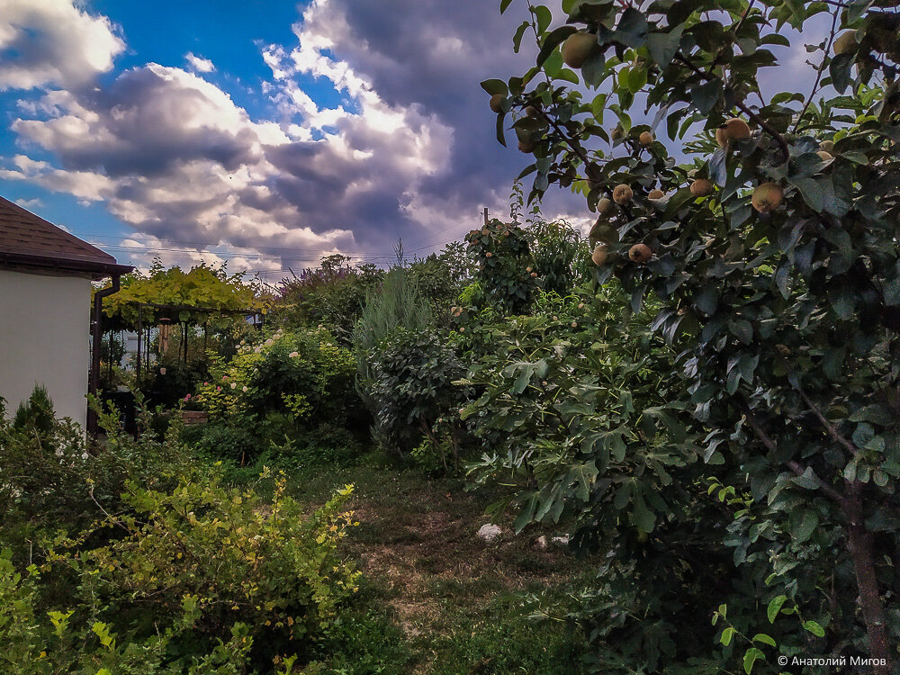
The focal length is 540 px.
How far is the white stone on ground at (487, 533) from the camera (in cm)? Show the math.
Endpoints: (477, 532), (502, 532)
True span: about 20.3 cm
Span in pixels = 502 - 477 = 25 px
Distance = focal length * true span / span in pixels = 540 * 20.3 / 25 = 438.5 cm
